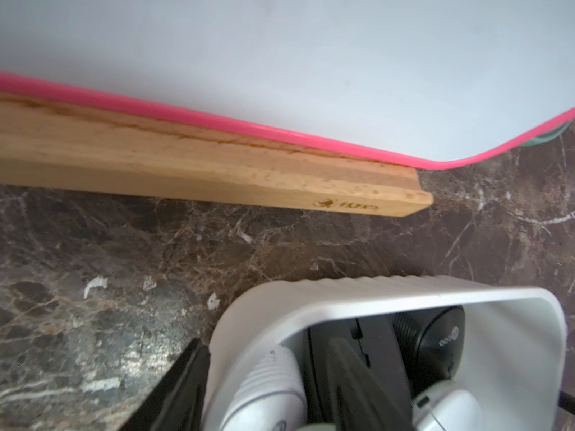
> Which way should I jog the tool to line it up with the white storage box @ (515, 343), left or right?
right
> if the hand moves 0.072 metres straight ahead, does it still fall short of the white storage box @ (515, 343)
no
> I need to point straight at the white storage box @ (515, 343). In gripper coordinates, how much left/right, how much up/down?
right: 0.181 metres / down: 0.071 metres
